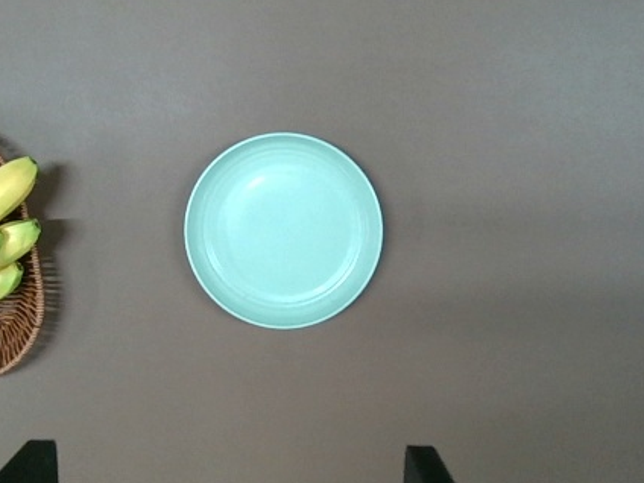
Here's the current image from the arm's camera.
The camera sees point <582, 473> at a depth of 66.5 cm.
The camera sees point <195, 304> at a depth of 62.1 cm.
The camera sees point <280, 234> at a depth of 61.0 cm.
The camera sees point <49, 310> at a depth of 61.5 cm.
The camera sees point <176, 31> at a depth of 57.9 cm.
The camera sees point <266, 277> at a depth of 61.4 cm.
